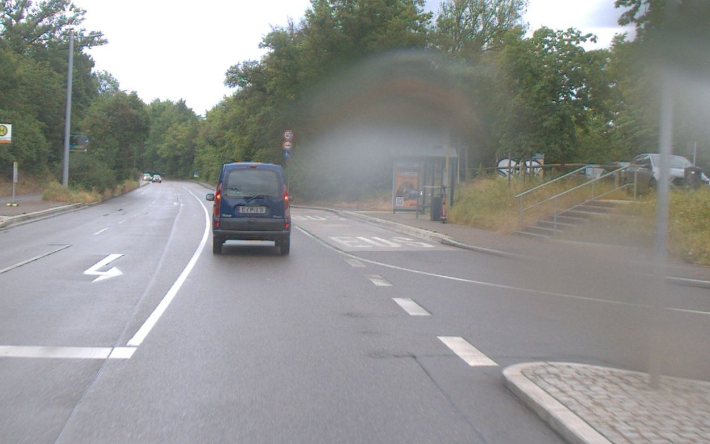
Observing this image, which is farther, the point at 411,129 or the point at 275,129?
the point at 275,129

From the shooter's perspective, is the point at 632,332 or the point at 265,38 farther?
the point at 265,38

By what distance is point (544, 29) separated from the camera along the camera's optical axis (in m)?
29.4

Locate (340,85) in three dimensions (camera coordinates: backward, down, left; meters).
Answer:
(-58.55, -8.31, 0.94)

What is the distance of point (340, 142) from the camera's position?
182ft

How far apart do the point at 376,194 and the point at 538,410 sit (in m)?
44.8

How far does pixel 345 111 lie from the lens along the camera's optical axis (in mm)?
55759

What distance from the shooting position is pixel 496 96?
2868 centimetres

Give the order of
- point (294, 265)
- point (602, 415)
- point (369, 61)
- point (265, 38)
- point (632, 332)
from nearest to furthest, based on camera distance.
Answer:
point (602, 415)
point (632, 332)
point (294, 265)
point (265, 38)
point (369, 61)

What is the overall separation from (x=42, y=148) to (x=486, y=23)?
37.5 metres

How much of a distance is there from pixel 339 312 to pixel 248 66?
53.4 m

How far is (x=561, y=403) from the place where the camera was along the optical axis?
20.0 feet

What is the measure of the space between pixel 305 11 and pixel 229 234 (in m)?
46.6

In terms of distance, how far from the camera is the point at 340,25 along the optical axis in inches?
2293

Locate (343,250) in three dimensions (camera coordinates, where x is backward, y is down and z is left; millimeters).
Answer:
(-20138, 585, 270)

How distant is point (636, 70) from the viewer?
28.1m

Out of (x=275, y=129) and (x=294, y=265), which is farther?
(x=275, y=129)

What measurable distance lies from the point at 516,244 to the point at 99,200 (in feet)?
116

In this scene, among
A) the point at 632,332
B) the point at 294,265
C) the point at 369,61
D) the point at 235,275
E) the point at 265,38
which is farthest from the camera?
the point at 369,61

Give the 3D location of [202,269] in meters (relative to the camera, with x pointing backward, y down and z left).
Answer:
(-15.32, 0.77, 2.56)

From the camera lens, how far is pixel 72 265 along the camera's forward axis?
15555 mm

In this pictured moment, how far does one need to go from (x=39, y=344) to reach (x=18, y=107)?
69.6 m

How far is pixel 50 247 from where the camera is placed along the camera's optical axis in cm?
1938
